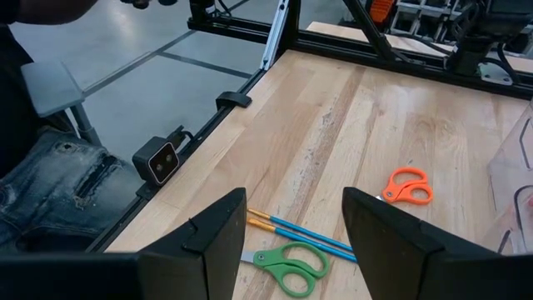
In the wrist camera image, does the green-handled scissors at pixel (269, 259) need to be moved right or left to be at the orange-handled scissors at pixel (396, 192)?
Right
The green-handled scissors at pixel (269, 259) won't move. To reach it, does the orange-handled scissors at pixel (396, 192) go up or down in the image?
Down
